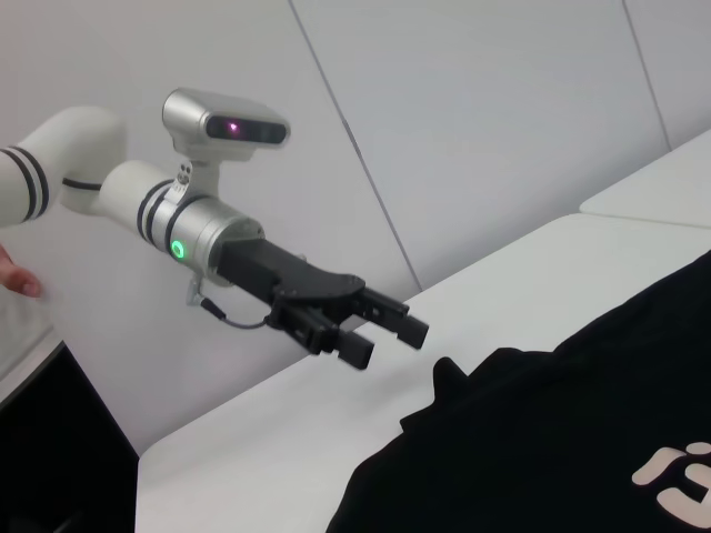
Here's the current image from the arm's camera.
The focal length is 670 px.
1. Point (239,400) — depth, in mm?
759 millimetres from the camera.
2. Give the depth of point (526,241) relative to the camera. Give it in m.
0.818 metres.
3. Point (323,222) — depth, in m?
Maybe 0.838 metres.
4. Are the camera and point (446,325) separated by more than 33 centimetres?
Yes
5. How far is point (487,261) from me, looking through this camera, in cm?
Roughly 81.4 centimetres.
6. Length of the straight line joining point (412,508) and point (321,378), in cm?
~29.4 centimetres
